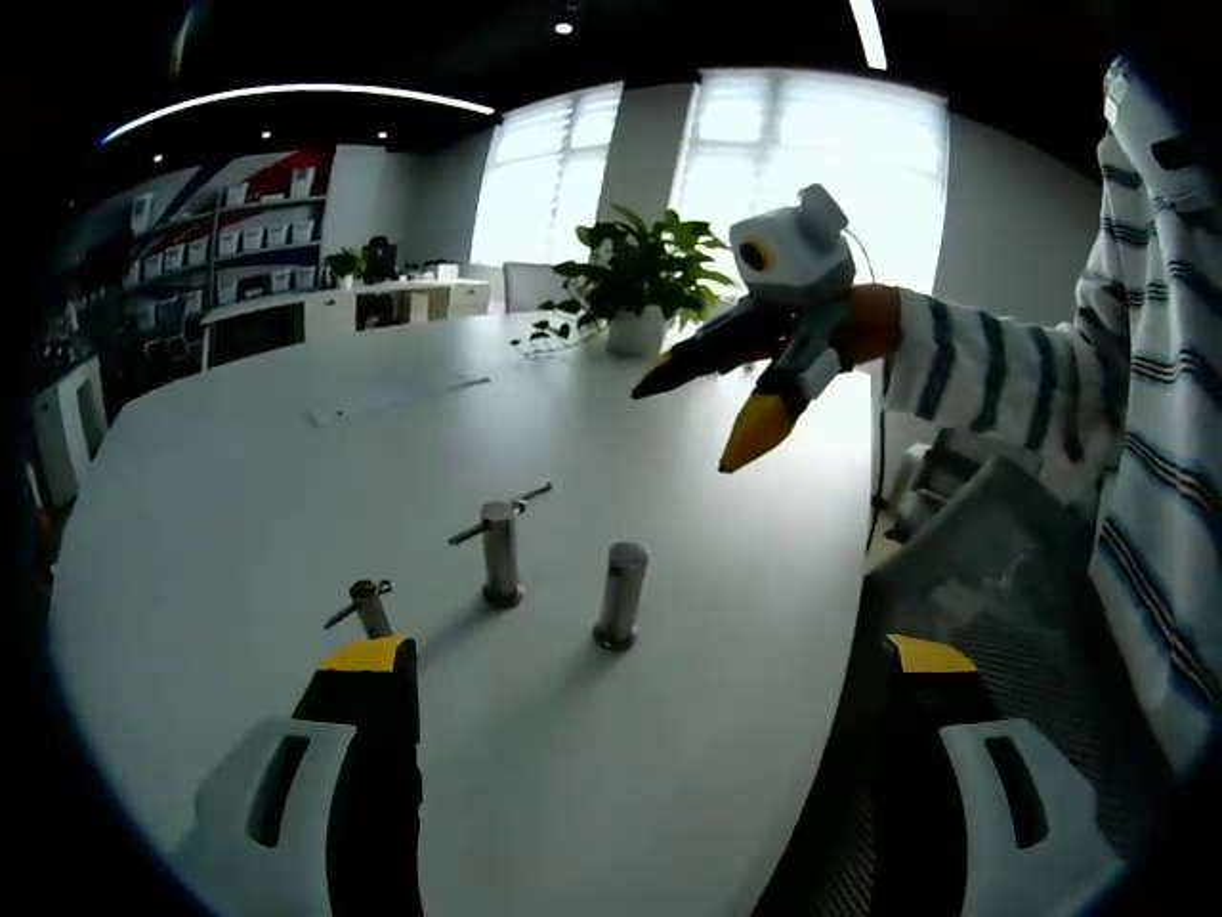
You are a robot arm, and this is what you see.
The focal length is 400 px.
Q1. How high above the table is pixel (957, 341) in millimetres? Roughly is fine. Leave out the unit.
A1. 213

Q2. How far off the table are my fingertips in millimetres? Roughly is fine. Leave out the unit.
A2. 89

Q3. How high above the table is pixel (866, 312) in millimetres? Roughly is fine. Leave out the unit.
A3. 206

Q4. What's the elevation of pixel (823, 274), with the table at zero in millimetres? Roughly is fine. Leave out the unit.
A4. 220

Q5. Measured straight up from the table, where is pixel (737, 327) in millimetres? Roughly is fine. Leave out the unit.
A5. 167

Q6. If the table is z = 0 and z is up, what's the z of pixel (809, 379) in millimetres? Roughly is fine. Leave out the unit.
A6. 158

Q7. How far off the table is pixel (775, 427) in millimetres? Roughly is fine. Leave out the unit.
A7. 133

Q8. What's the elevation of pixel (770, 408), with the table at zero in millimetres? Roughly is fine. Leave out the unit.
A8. 141

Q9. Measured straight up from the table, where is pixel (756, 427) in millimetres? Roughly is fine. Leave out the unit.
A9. 131

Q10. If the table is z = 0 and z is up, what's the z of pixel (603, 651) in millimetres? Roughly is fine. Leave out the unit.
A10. 0

